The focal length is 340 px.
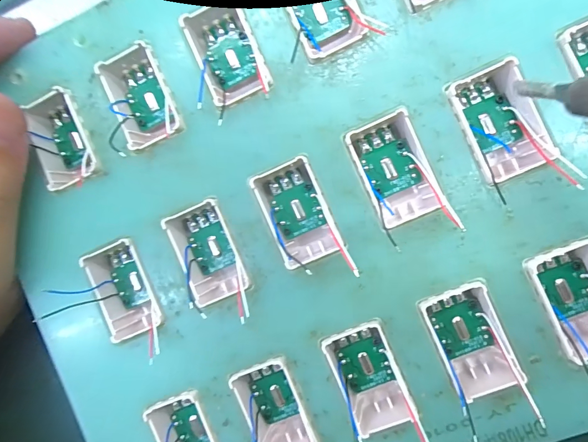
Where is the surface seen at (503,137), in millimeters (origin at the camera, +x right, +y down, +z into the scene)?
(64, -25, 104)

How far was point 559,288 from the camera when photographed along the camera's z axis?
4.07 inches

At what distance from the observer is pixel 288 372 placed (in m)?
0.11

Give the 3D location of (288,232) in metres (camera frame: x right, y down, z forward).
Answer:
(-0.002, 0.004, 0.114)

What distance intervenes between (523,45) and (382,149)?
0.05 metres

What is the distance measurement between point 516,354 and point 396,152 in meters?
0.07

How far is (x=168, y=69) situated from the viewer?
109mm

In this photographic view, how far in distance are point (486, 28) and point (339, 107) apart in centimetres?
4.6

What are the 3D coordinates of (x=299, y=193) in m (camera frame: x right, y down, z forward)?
(0.002, -0.009, 0.114)

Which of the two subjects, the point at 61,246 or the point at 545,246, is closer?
the point at 545,246

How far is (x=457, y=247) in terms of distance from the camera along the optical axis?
0.10 meters

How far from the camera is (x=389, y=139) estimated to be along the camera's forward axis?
109 millimetres

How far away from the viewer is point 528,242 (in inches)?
3.83

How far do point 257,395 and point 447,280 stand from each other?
0.07 metres

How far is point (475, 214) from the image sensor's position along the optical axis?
3.91 inches

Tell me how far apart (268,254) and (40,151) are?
86 millimetres

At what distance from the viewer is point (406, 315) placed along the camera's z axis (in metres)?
0.10

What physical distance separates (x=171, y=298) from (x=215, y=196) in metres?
0.04

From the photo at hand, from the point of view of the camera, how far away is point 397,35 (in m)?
0.10

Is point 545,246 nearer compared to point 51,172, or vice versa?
point 545,246
